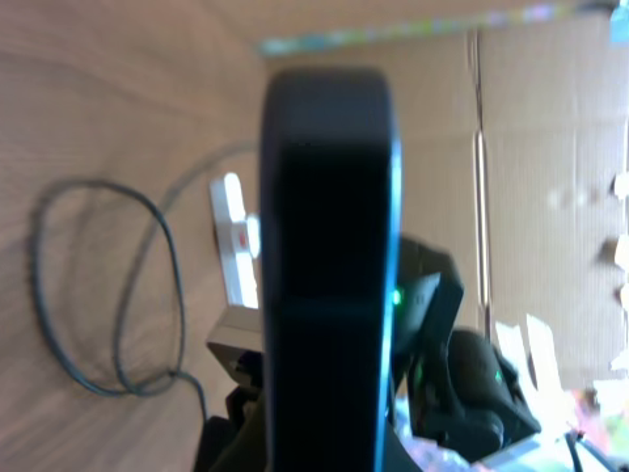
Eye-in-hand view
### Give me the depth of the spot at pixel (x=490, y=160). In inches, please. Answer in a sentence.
The range from the camera to the spot at pixel (x=490, y=160) is 35.0 in.

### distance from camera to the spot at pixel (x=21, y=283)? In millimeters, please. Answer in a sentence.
From where the picture was taken, the spot at pixel (x=21, y=283) is about 263 mm away.

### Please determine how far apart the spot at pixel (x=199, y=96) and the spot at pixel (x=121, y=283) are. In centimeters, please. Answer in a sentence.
As the crow flies, the spot at pixel (x=199, y=96) to the spot at pixel (x=121, y=283) is 29.7 cm.

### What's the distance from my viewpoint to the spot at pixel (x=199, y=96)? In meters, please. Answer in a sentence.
The depth of the spot at pixel (x=199, y=96) is 0.557 m.

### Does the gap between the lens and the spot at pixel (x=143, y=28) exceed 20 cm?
yep

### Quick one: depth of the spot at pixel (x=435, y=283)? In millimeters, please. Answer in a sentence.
The spot at pixel (x=435, y=283) is at a depth of 259 mm.

